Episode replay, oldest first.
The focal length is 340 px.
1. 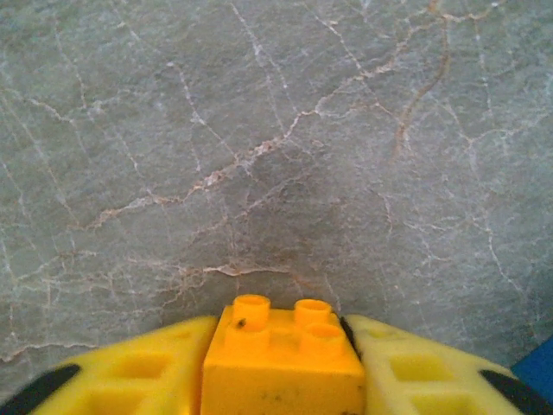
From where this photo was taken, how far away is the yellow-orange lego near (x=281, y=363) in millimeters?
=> 68
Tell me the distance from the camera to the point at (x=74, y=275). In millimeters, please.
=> 95
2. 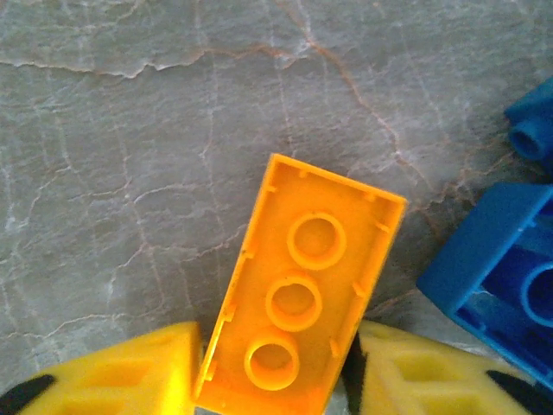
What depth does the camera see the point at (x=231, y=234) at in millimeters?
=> 92
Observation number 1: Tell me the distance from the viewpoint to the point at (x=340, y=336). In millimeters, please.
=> 72
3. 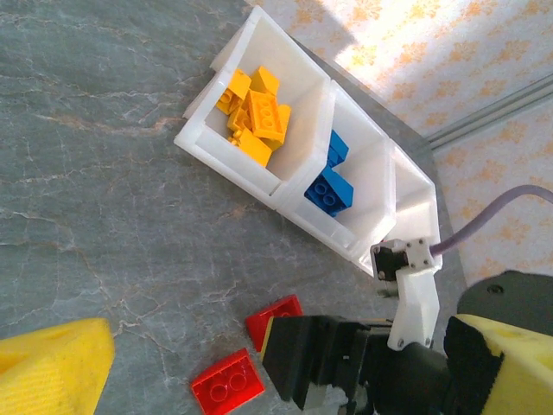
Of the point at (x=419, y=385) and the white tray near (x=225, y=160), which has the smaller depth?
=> point at (x=419, y=385)
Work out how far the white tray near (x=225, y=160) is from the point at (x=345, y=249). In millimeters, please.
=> 175
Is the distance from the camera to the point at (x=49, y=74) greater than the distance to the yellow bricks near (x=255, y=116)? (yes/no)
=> No
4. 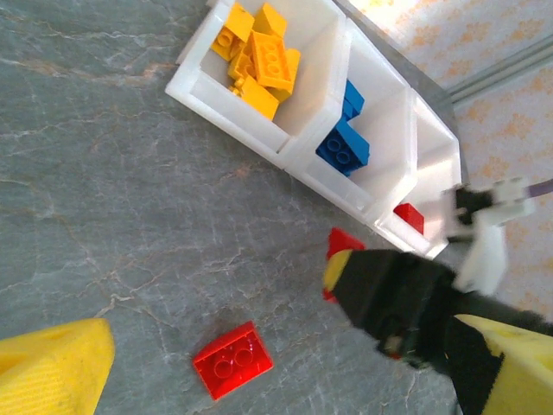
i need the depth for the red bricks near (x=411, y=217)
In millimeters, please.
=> 421
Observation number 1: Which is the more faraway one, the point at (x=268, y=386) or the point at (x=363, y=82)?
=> point at (x=363, y=82)
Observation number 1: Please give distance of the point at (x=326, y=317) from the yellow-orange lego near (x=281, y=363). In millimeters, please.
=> 18
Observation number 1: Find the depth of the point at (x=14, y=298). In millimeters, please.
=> 96
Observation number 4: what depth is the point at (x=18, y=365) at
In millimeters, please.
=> 67
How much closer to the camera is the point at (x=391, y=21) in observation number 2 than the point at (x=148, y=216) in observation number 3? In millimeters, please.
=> 199
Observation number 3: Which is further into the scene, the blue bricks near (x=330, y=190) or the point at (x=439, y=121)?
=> point at (x=439, y=121)
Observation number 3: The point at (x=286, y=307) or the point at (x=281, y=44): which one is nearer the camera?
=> point at (x=286, y=307)
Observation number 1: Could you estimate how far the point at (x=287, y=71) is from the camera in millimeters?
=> 92
